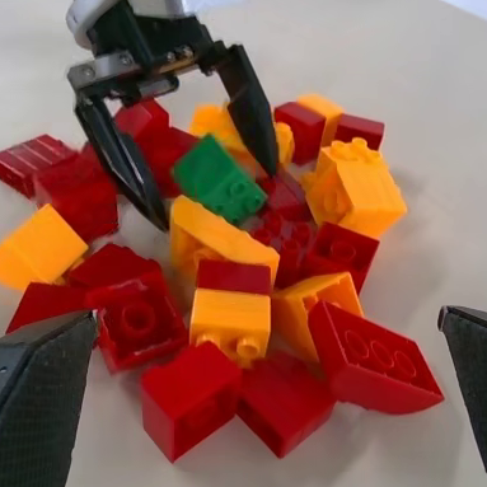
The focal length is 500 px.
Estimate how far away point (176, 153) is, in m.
0.274
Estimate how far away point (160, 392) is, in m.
0.165
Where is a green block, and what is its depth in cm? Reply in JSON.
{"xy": [209, 176], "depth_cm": 24.0}
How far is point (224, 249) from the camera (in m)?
0.218
